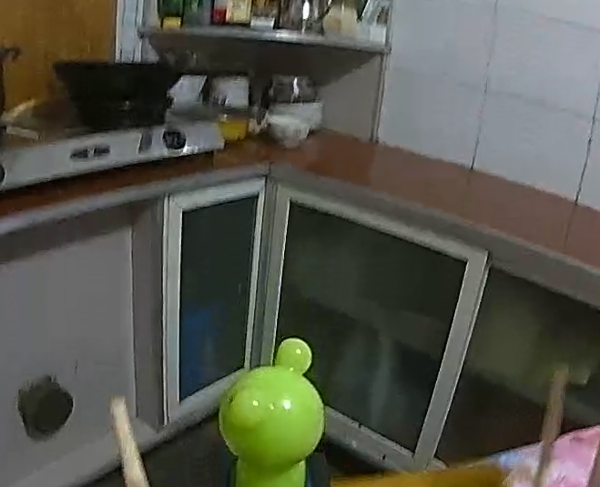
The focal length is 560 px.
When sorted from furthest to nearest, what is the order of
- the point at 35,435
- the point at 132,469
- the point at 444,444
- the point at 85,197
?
the point at 444,444
the point at 35,435
the point at 85,197
the point at 132,469

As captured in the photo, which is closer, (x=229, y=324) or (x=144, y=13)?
(x=229, y=324)

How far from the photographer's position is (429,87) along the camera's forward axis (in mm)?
1658

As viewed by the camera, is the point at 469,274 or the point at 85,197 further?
the point at 469,274

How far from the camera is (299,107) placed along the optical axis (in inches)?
69.25

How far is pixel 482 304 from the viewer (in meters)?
1.10

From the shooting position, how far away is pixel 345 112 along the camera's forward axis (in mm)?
1843

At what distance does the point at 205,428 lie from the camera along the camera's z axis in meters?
1.43

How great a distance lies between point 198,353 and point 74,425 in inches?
13.94

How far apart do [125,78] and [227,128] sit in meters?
0.34

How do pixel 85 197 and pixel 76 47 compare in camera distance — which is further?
pixel 76 47

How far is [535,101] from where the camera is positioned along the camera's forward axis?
4.815ft

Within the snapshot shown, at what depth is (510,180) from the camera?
5.134ft

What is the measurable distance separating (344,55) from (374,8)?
209 millimetres

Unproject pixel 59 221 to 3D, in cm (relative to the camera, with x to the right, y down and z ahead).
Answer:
(-44.8, -5.2, 99.2)

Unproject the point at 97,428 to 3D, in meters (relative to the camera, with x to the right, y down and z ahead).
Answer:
(-0.479, 0.427, 1.217)

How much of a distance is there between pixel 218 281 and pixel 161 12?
878 millimetres

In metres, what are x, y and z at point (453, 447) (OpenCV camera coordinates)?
(0.362, 0.460, 1.207)

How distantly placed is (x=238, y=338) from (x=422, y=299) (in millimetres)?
528

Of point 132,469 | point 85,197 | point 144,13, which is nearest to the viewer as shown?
point 132,469

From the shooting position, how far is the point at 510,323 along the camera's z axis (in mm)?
1080

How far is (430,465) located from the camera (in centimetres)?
123.4

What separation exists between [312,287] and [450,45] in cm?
85.2
